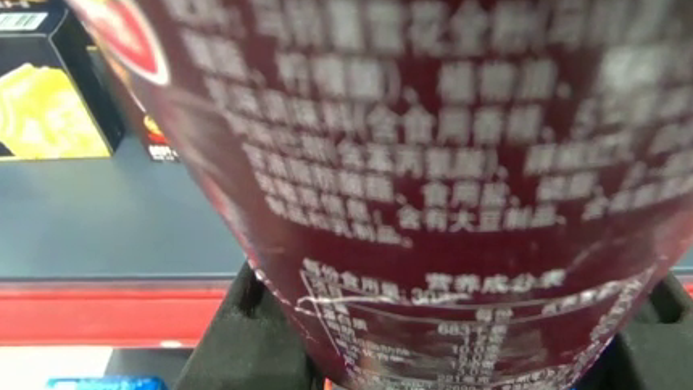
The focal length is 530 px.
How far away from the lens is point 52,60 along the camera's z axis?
0.34 metres

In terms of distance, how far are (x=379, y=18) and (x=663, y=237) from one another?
3.2cm

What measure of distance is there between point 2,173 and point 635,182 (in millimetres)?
453

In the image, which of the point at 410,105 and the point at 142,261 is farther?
the point at 142,261

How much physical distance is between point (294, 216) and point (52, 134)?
0.40 m

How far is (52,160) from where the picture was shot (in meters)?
0.41

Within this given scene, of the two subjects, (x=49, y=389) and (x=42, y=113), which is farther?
(x=49, y=389)

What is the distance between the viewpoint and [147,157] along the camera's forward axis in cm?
40.7

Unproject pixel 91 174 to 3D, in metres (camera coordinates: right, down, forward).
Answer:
(-0.180, -0.014, 0.397)

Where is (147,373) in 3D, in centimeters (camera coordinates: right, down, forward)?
(-23.9, 21.7, 67.5)

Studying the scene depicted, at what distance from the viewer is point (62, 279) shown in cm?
33.9

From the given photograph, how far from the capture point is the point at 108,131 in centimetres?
39.9

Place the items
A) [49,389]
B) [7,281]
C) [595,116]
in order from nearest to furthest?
[595,116] → [7,281] → [49,389]

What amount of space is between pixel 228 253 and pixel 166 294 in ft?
0.14

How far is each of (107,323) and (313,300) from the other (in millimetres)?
325

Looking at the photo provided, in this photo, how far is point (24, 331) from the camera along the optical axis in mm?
348

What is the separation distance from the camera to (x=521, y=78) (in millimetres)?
31

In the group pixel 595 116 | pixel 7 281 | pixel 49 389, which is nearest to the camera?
pixel 595 116

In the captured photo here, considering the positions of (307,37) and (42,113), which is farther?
(42,113)

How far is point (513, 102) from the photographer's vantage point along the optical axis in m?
0.03

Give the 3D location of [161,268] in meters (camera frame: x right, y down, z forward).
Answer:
(-0.111, 0.045, 0.338)

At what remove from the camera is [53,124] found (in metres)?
0.38
